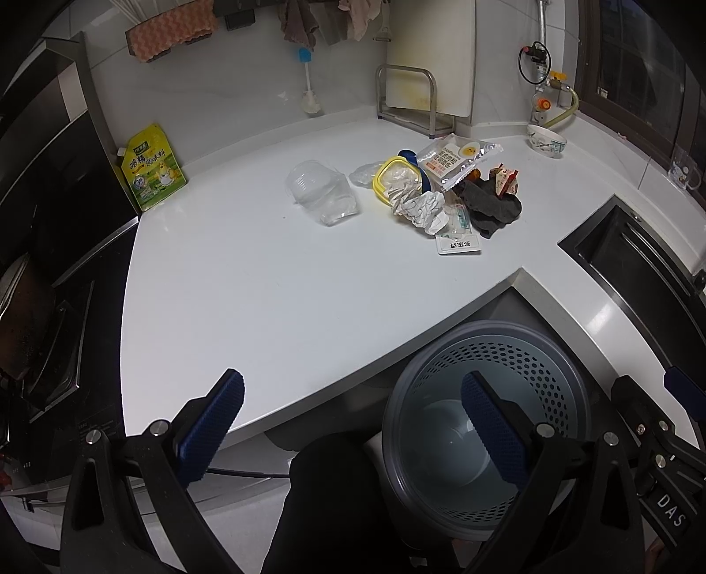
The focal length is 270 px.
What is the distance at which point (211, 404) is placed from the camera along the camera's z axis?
0.08m

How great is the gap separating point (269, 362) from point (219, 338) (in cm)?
6.6

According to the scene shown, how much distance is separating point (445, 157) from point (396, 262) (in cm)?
17.2

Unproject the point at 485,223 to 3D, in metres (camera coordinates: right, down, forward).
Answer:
(0.170, -0.093, 0.310)

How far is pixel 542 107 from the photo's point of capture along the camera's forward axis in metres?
0.46

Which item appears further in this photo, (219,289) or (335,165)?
(335,165)

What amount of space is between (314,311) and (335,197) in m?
0.19

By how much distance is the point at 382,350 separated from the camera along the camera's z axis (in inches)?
9.16

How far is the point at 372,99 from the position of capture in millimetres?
604

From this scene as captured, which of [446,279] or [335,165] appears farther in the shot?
[335,165]

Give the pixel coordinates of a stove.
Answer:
[101,324]

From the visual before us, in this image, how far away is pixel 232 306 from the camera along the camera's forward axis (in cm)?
27.4

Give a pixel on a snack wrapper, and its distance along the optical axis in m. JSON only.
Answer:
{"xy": [455, 159], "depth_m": 0.306}

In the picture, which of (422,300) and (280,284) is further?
(280,284)

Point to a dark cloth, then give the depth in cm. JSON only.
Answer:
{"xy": [492, 208], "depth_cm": 30.1}

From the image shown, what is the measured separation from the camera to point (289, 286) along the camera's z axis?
0.28 meters

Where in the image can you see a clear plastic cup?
(322,194)

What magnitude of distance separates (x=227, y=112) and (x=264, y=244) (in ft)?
1.36

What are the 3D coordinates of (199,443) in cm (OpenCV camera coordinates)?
(-4.9, 4.7, 6.6)

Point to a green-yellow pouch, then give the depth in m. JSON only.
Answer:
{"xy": [150, 166], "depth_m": 0.427}

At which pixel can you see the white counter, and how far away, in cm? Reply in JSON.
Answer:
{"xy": [265, 283], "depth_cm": 29.1}

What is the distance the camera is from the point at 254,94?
46.4 centimetres

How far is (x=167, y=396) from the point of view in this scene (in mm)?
211
